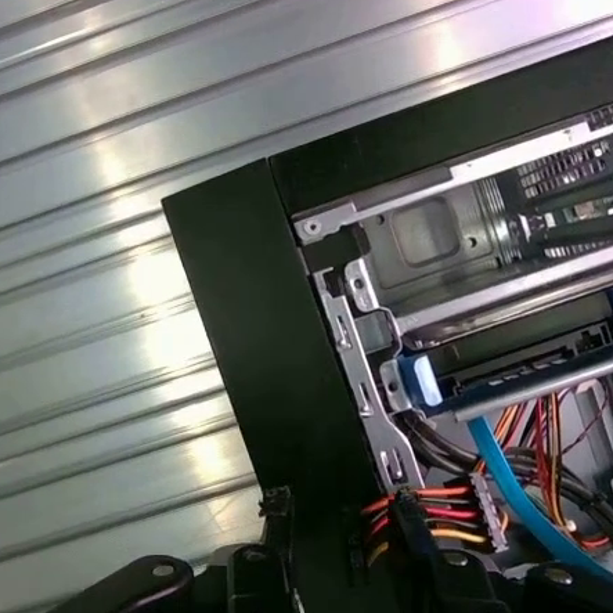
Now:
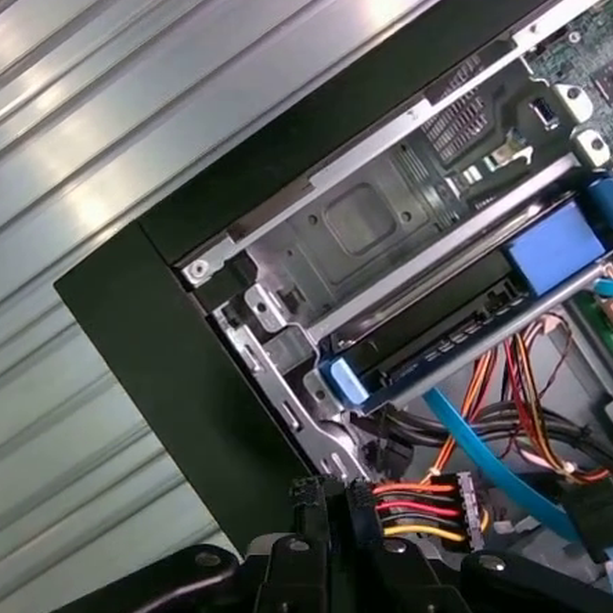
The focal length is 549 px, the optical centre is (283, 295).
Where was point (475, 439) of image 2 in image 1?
[509, 474]
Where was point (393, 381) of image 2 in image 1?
[464, 393]
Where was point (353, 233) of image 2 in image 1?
[415, 244]
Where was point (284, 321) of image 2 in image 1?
[376, 304]
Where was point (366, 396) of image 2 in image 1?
[439, 400]
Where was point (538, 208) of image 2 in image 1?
out of view
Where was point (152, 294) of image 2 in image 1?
[262, 238]
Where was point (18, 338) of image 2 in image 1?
[51, 255]
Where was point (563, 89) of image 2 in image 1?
out of view
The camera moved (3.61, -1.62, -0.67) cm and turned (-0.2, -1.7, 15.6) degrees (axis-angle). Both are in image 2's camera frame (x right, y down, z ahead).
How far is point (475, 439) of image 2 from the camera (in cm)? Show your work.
Match in image 1: (509, 474)
Lens distortion: small
Corrected for the turn = (509, 474) rotated by (0.2, 1.7, -15.6) degrees = (568, 404)
Shift in x = 568 - 475 = 93 px
Pixels from centre = 568 - 283 = 285 px
Depth = (focal length × move right - pixels from centre × move ahead) / shift = (549 × 3.61 - 285 × (-0.67)) / 93 = (1981.89 - (-190.95)) / 93 = 2172.84 / 93 = 23.4 cm
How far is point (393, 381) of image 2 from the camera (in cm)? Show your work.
Match in image 1: (464, 393)
Lens distortion: small
Corrected for the turn = (464, 393) rotated by (0.2, 1.7, -15.6) degrees = (502, 337)
Shift in x = 502 - 393 = 109 px
Pixels from centre = 502 - 283 = 219 px
Depth = (focal length × move right - pixels from centre × move ahead) / shift = (549 × 3.61 - 219 × (-0.67)) / 109 = (1981.89 - (-146.73)) / 109 = 2128.62 / 109 = 19.5 cm
